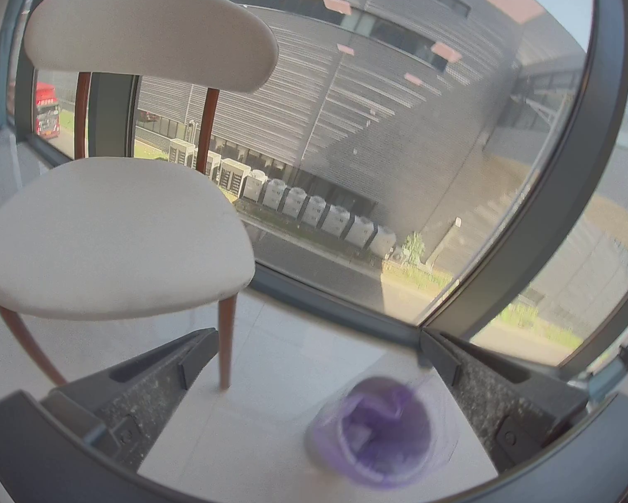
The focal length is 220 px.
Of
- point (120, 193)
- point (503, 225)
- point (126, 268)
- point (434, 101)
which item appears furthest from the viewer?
point (503, 225)

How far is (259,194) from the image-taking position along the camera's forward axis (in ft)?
2.246

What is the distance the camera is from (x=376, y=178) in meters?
0.583

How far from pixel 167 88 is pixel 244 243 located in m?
0.693

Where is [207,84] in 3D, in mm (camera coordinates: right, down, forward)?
(-208, -318, 315)

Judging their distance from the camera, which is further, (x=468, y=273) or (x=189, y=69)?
(x=468, y=273)

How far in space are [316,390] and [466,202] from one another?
70.0 cm

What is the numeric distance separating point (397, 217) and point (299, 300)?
0.423m

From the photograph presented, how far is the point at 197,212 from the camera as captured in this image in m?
0.291

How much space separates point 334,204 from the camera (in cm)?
65.5

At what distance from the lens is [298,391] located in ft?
1.780

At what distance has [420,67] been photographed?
39.1 centimetres

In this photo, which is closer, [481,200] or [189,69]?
[189,69]

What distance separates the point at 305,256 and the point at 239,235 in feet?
1.578

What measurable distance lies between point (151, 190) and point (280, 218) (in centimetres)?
45.5

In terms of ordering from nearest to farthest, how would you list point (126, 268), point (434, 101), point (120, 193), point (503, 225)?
point (126, 268)
point (120, 193)
point (434, 101)
point (503, 225)

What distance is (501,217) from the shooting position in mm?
549

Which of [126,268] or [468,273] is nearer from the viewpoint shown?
[126,268]

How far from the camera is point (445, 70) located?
0.379 m

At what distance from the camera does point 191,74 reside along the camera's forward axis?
29.5cm

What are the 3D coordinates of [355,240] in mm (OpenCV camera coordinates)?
(136, -37, 706)

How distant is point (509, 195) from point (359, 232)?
495 millimetres

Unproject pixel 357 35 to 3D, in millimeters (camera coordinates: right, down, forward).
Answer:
(114, -539, 380)
